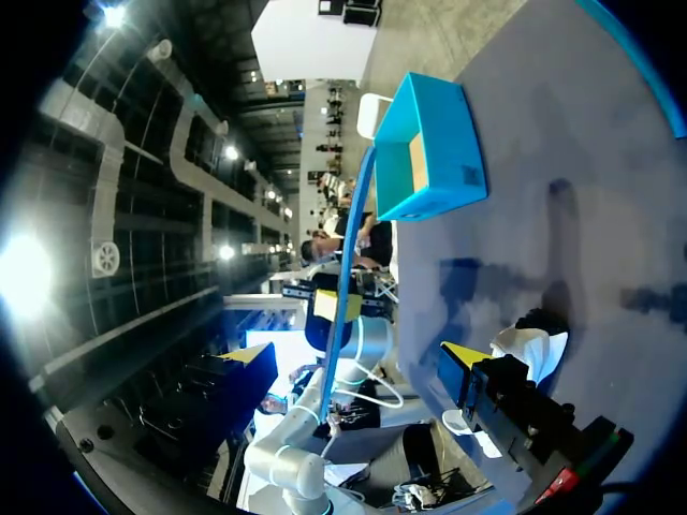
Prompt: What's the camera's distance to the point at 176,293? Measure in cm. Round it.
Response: 461 centimeters

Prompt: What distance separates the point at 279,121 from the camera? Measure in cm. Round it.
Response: 646 centimeters

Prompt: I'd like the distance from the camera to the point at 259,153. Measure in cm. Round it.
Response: 750 centimeters

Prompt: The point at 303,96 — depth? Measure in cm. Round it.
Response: 573 centimeters

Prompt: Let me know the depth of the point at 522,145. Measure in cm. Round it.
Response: 27 centimeters

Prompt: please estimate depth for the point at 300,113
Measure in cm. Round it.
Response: 623 centimeters

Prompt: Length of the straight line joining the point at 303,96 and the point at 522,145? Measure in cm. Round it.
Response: 788 centimeters

